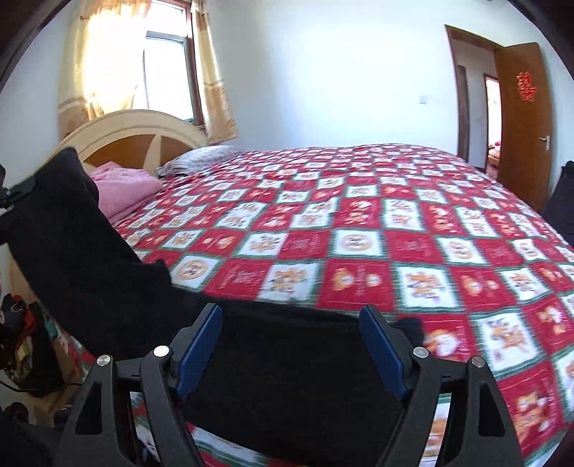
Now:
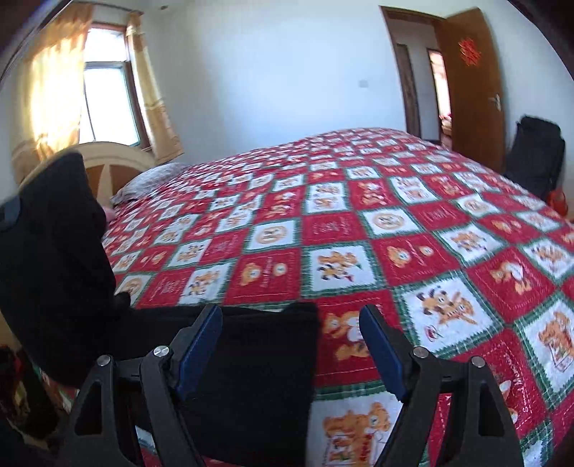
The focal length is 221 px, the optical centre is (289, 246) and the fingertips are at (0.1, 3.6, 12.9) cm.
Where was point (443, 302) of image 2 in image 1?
[506, 332]
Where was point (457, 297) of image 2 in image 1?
[515, 329]
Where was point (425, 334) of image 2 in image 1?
[494, 355]
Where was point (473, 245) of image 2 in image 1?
[526, 286]
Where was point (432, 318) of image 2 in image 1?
[498, 343]
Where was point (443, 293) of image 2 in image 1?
[506, 324]
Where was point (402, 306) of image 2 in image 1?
[478, 330]
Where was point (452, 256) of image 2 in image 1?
[511, 293]
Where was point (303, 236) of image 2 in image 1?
[388, 250]
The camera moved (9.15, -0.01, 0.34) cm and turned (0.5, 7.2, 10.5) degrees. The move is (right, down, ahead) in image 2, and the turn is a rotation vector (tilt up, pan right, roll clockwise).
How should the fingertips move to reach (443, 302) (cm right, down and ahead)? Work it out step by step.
Same point in image 1: (506, 332)
Lens distortion: too large to triangulate
Depth by eye ≈ 16.8 cm
Right of the camera ≈ 14.7 cm
Down from the camera ≈ 5.3 cm
From the fingertips = (right, down, depth) - fingertips = (14.7, 5.3, 16.8) - (0.1, 3.6, 12.9) = (14.6, 1.7, 3.9) cm
Between the fingers? no
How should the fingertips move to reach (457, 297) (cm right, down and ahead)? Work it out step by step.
Same point in image 1: (515, 329)
Lens distortion: too large to triangulate
Depth by eye ≈ 16.5 cm
Right of the camera ≈ 16.4 cm
Down from the camera ≈ 5.0 cm
From the fingertips = (right, down, depth) - fingertips = (16.4, 5.0, 16.5) - (0.1, 3.6, 12.9) = (16.3, 1.4, 3.6) cm
Between the fingers? no
